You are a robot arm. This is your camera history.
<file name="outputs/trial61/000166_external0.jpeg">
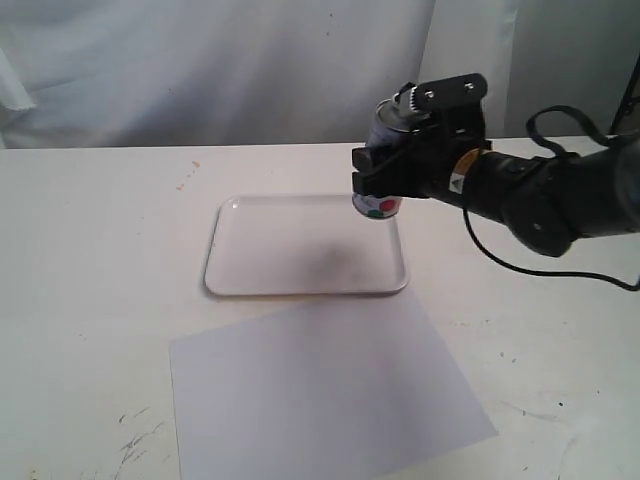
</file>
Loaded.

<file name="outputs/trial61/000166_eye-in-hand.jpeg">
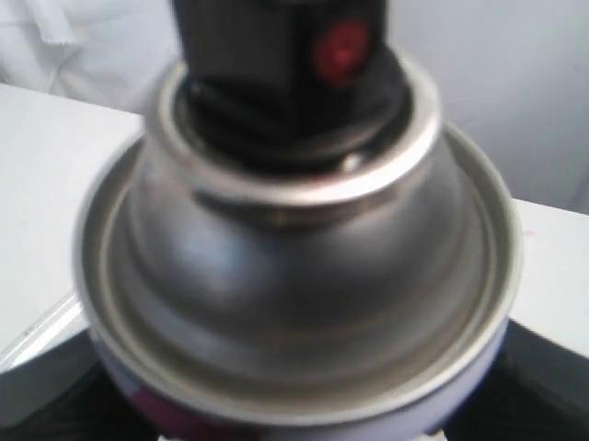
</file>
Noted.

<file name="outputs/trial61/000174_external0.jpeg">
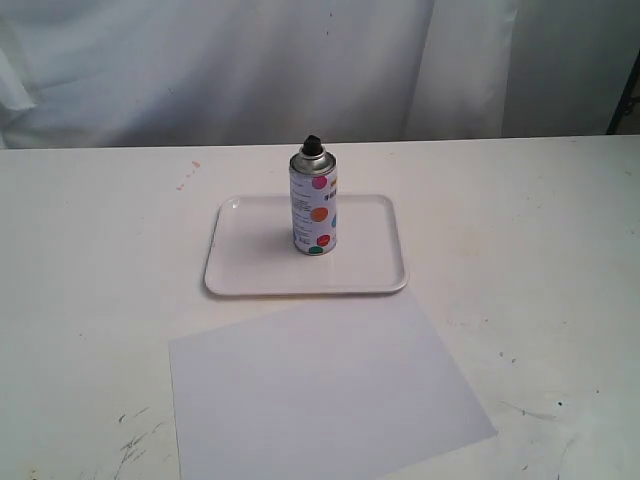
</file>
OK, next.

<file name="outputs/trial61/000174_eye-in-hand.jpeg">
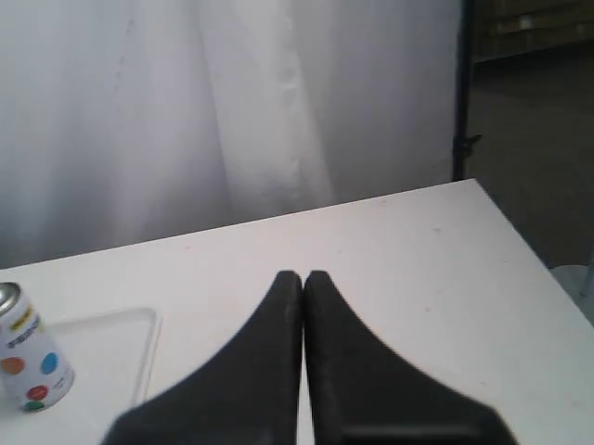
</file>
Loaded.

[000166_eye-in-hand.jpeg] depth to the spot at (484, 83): 48.0cm
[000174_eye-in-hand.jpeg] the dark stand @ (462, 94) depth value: 83.8cm
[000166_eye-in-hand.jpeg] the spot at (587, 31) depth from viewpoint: 41.2cm
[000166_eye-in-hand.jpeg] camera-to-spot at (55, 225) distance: 40.7cm
